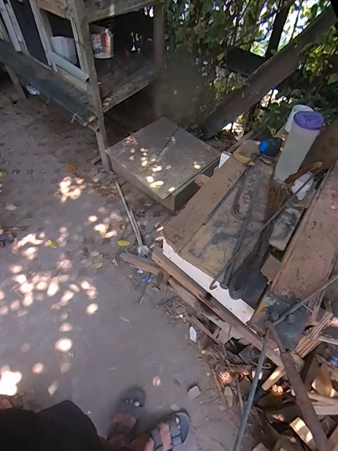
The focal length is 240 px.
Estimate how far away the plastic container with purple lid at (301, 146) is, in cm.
80.7
